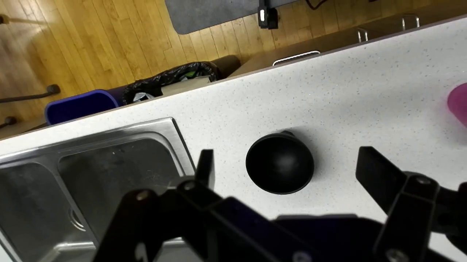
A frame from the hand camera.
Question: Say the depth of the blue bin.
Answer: 1.134 m

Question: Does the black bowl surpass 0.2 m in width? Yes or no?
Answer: No

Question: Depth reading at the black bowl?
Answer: 0.533 m

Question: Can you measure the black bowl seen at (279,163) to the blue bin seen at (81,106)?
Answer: 0.967 m

